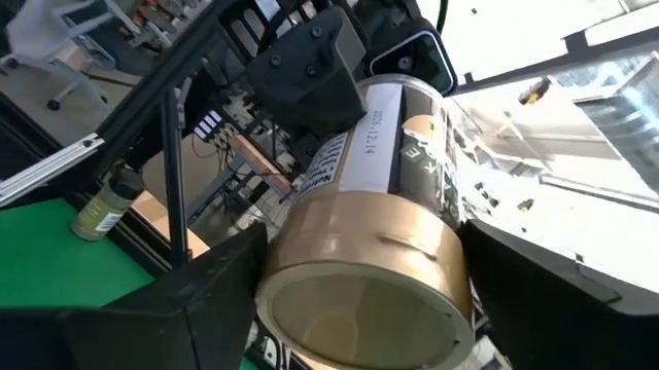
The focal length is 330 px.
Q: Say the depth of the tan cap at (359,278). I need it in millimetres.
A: 81 mm
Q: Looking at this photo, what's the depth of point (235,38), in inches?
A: 6.4 in
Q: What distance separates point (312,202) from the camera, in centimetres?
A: 9.7 cm
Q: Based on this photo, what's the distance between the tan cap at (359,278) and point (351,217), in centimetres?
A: 1.5 cm
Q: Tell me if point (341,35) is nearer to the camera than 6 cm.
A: No
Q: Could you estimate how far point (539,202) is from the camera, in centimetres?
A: 386.6 cm
